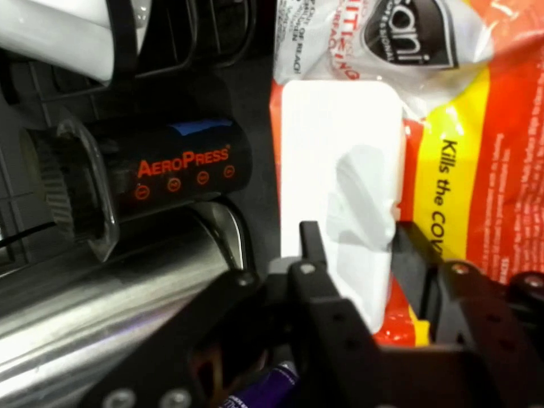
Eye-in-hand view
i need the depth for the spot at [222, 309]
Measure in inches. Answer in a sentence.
Seen from the camera, the spot at [222, 309] lies at a depth of 4.1in.
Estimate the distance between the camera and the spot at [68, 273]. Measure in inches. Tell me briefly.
The depth of the spot at [68, 273] is 12.5in.
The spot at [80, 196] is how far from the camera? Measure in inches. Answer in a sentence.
The distance from the camera to the spot at [80, 196] is 9.9in.
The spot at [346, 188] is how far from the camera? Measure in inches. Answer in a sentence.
The photo places the spot at [346, 188] at a depth of 6.8in.
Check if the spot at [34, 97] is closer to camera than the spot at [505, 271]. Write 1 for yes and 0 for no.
0
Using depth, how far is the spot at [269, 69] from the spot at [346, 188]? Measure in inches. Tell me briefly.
Straight-line distance, the spot at [269, 69] to the spot at [346, 188]: 5.9in.
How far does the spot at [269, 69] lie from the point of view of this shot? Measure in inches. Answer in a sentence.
Judging by eye, the spot at [269, 69] is 11.4in from the camera.
